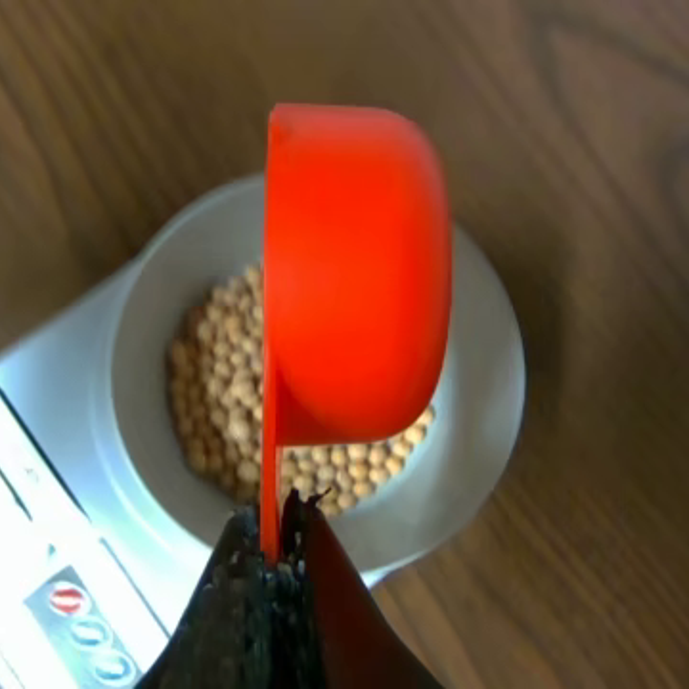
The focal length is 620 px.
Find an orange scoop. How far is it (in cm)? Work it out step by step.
Pixel: (355, 207)
Edges: (264, 333), (446, 335)
Size in the image = sqrt((446 - 264)^2 + (335 - 333)^2) = 182 px
Real size: about 2.8 cm
Depth = focal length * real size / size in the image = 620 * 2.8 / 182 = 9.5 cm
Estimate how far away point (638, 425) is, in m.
0.26
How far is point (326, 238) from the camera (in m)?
0.09
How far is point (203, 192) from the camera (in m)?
0.28
